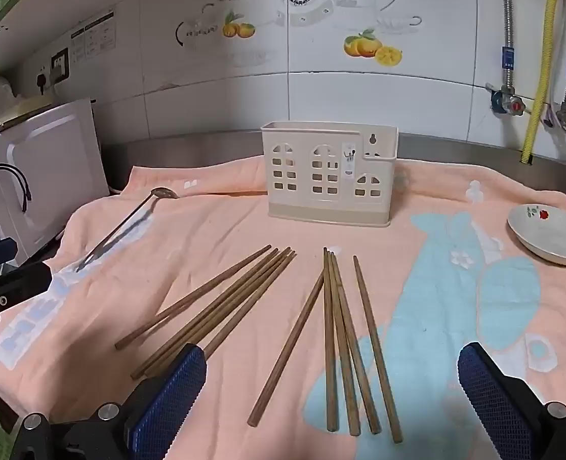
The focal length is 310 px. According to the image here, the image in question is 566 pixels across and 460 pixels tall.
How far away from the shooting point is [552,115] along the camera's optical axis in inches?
14.85

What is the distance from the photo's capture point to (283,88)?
0.531 meters

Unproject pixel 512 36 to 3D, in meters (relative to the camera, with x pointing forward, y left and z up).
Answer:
(0.332, -0.353, 0.335)

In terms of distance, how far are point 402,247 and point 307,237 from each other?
5.19 inches

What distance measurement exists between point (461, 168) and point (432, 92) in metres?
0.146

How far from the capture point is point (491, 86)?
0.414m

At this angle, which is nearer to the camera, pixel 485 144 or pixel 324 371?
pixel 324 371

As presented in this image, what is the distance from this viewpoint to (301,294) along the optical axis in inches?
13.05

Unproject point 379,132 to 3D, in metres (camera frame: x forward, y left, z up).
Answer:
(0.435, -0.140, 0.149)

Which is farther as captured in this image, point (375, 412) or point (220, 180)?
point (220, 180)

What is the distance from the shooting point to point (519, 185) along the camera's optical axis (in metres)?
0.438

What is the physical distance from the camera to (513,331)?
0.240 m

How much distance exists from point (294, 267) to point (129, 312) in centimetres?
20.6

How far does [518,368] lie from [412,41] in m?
0.506

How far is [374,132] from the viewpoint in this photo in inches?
17.28

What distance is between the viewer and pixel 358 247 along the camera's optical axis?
1.326 ft

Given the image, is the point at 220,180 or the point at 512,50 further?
the point at 220,180
